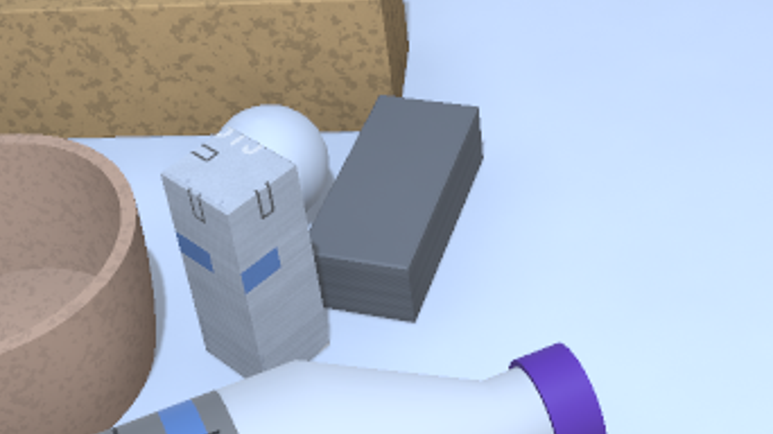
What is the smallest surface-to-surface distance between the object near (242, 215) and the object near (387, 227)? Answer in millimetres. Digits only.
7
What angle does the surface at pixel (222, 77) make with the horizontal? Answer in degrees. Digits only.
90
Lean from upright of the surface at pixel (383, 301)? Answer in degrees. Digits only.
0
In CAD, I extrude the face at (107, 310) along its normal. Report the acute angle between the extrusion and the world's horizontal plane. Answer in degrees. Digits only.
1
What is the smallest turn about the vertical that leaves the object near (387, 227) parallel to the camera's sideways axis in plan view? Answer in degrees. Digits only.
72
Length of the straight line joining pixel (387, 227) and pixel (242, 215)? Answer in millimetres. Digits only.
70
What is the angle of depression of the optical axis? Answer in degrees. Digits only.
42
